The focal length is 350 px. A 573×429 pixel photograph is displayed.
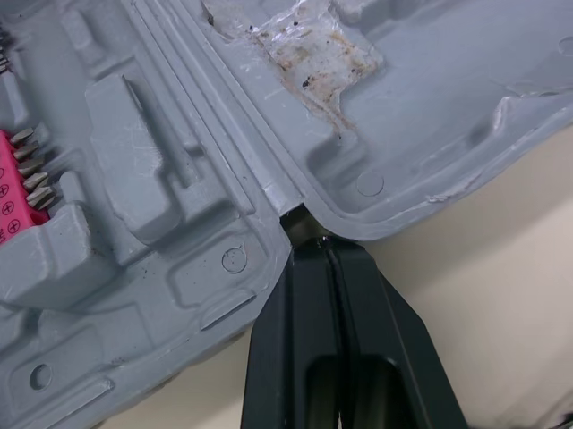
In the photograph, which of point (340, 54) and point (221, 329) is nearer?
point (221, 329)

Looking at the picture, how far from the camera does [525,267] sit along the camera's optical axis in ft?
0.373

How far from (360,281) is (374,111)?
2.66 inches

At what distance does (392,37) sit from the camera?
0.407ft

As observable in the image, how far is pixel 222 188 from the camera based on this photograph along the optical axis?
10.9 cm

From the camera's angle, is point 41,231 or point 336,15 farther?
point 336,15

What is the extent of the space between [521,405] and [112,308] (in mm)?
127

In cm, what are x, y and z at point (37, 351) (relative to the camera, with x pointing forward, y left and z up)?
(11.2, 8.1, -4.5)

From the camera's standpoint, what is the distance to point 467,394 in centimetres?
10.4

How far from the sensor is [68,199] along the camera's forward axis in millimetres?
117

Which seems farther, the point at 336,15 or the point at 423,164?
the point at 336,15

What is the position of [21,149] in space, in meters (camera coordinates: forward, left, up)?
(0.129, 0.098, 0.024)

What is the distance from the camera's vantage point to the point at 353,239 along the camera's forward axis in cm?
8.4

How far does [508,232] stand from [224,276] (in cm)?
9.4

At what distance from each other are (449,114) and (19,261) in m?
0.138

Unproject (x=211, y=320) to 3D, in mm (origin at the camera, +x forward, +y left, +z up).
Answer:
(101, 22, -31)

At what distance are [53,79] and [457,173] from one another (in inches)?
6.19

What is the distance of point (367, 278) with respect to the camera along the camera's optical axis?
7.1 centimetres

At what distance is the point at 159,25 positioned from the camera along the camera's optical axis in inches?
5.15

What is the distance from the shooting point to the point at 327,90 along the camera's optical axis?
120mm

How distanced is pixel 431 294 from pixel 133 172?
0.103 metres
